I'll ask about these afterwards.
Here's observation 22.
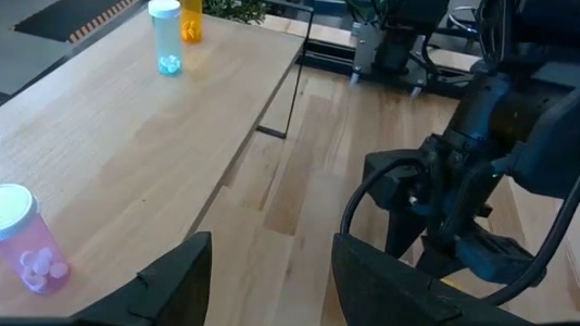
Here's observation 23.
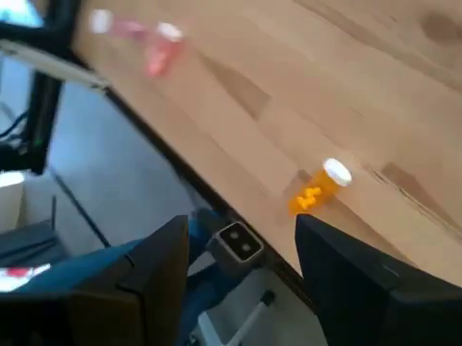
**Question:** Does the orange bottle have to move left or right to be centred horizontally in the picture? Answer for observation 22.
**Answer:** right

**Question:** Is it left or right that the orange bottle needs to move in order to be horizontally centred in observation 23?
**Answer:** left

